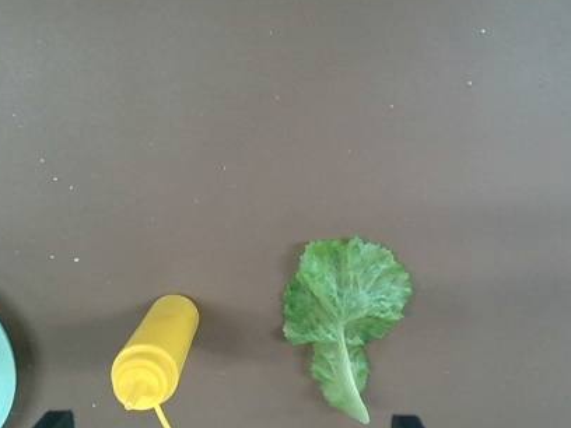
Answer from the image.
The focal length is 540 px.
Question: Check whether the green lettuce leaf at column 349, row 290 lies right of the TCP. (Y/N)
Answer: Y

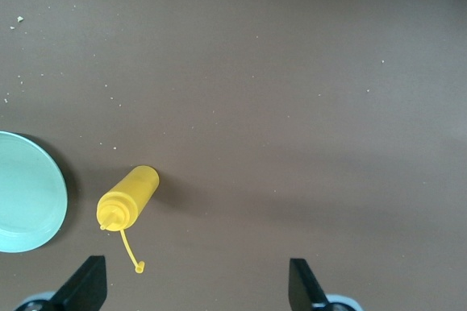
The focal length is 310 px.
Question: Check whether the yellow squeeze bottle at column 121, row 205 lies right of the TCP. (Y/N)
Answer: N

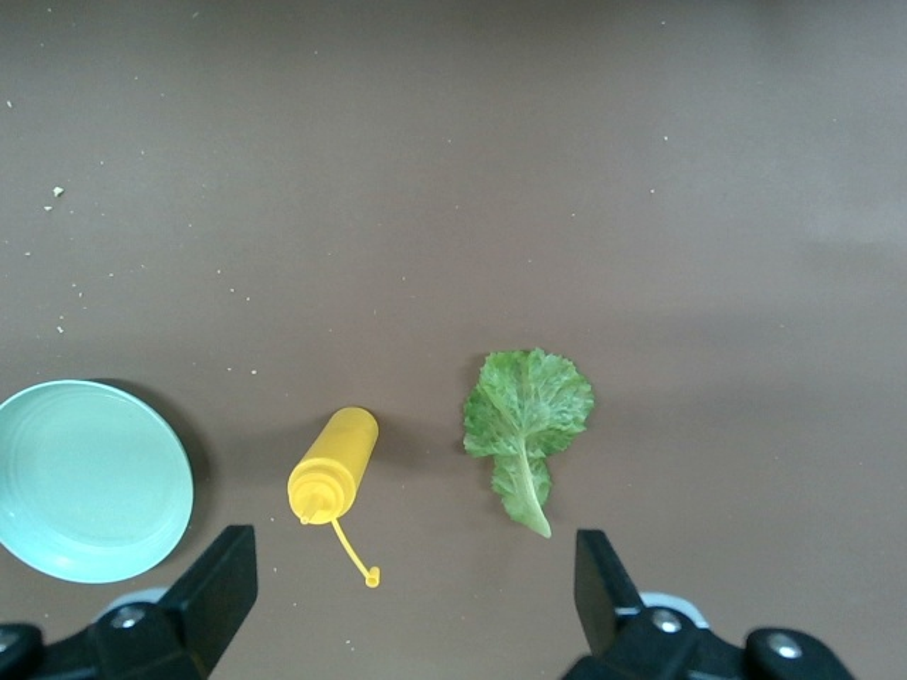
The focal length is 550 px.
Question: Check whether the green lettuce leaf at column 530, row 403 lies right of the TCP. (Y/N)
Answer: Y

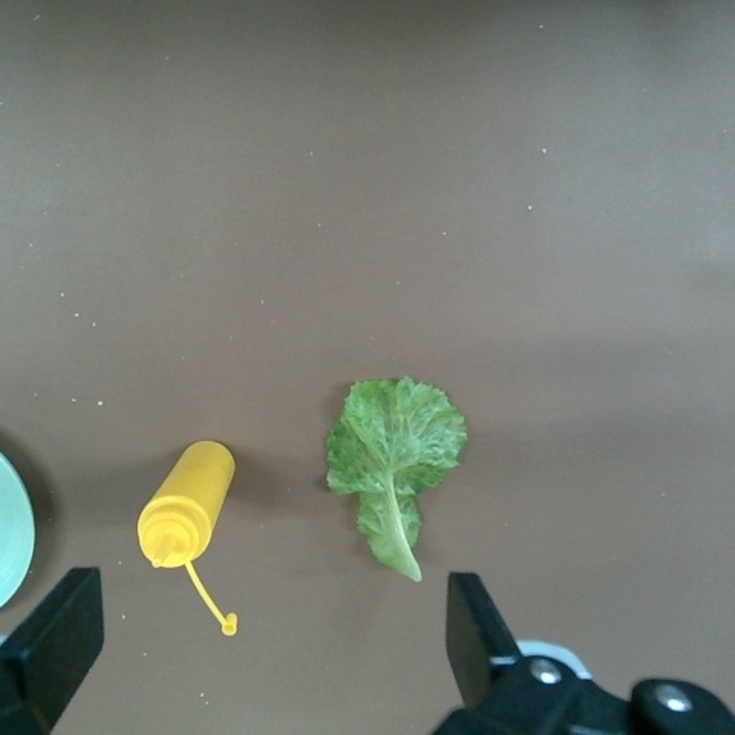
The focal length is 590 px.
Question: Check whether the green lettuce leaf at column 398, row 435 lies right of the TCP. (Y/N)
Answer: Y

